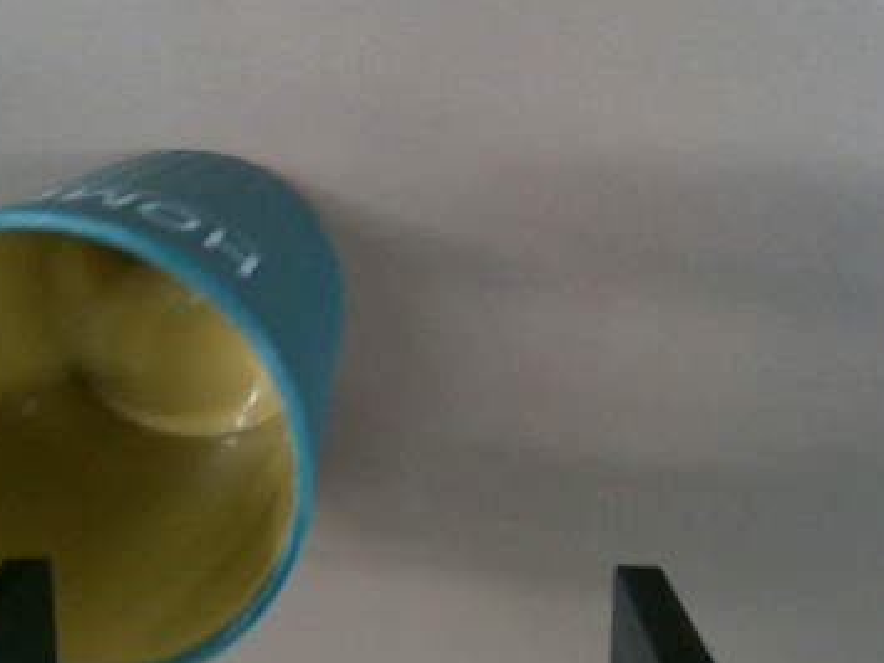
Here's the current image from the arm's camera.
- How far must the end effector travel sideways and vertically to aim directly at the cup at x=78, y=376?
- Left by 7.2 centimeters; up by 1.5 centimeters
- distance camera the cup at x=78, y=376
- 24.4 centimeters
